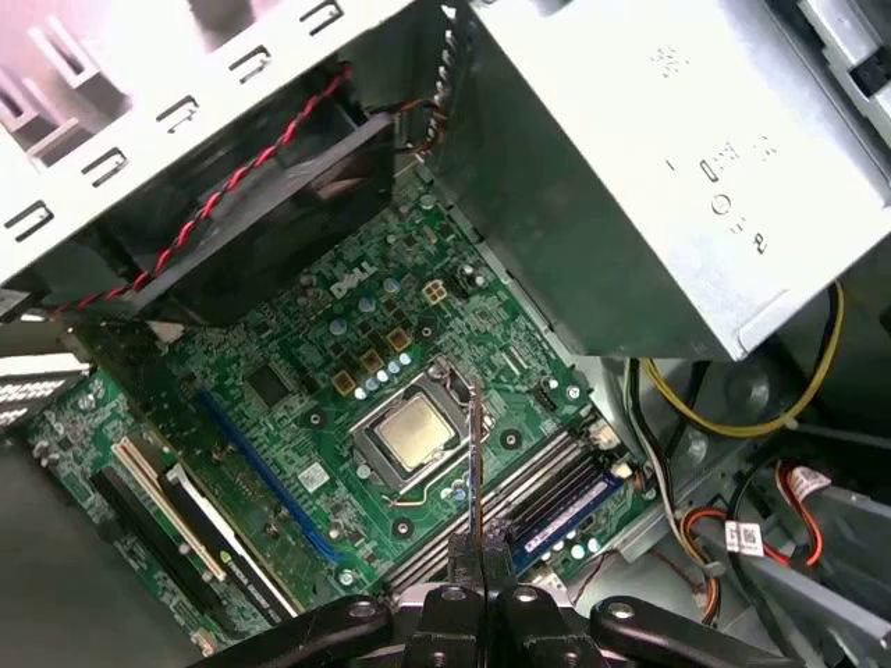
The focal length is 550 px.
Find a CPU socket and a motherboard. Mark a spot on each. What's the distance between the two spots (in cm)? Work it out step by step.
CPU socket: pixel (412, 437), depth: about 29.2 cm
Motherboard: pixel (276, 455), depth: about 29.0 cm
Gap across the image: about 7.3 cm
Depth gap = 29.2 - 29.0 = 0.2 cm
Distance = sqrt(gap across the image^2 + depth gap^2) = sqrt(7.3^2 + 0.2^2) = 7.3 cm
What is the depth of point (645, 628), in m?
0.100
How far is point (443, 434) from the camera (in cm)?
29.4
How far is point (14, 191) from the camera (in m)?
0.131
